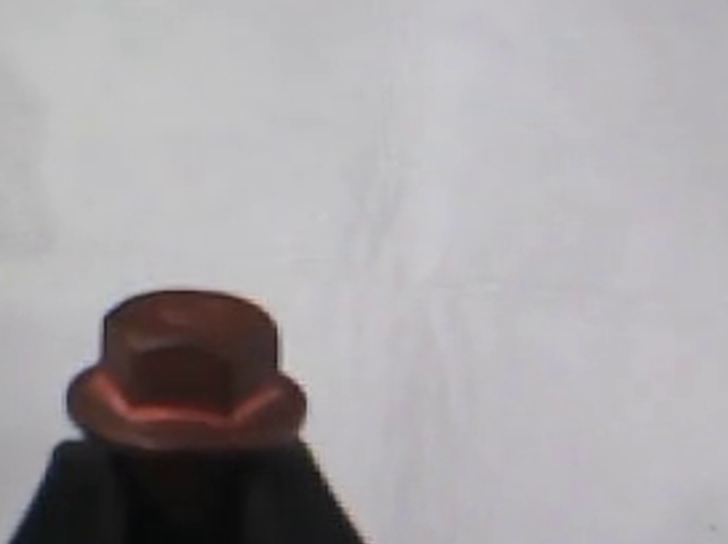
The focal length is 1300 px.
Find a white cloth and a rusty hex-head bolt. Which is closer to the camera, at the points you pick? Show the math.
White cloth: at (574, 86), depth ~ 49.9 cm
Rusty hex-head bolt: at (190, 380), depth ~ 10.2 cm
Comparison: 10.2 < 49.9
Closer: rusty hex-head bolt
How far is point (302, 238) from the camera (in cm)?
46.5
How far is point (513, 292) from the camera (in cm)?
44.6
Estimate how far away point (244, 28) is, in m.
0.530
